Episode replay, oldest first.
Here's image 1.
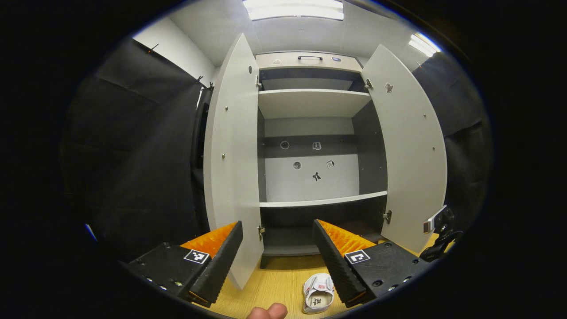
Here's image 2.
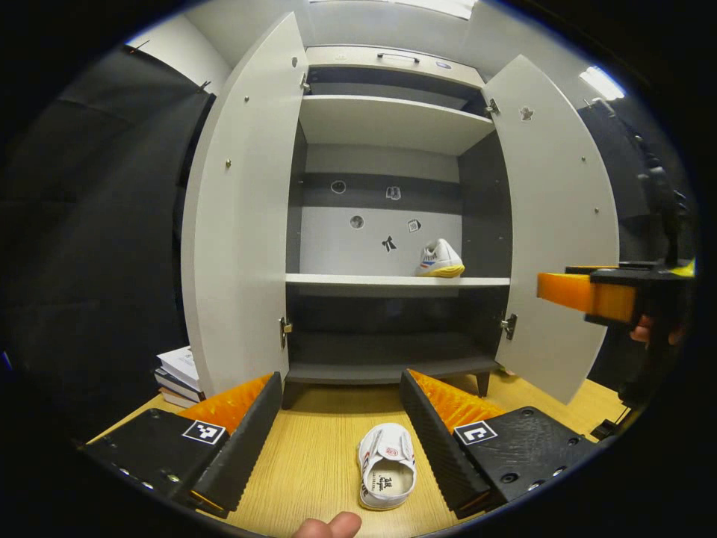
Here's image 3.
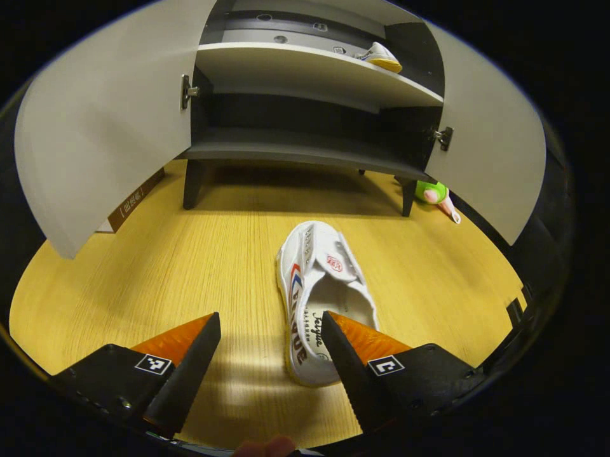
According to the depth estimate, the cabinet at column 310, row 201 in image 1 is 0.414 m from the camera.
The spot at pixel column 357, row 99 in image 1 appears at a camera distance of 0.490 m.
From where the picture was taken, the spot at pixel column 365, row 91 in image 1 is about 0.475 m away.
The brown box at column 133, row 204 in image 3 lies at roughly 0.287 m from the camera.
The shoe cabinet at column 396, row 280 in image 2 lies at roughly 0.413 m from the camera.
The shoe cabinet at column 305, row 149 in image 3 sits 0.313 m from the camera.
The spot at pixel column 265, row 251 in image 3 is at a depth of 0.285 m.
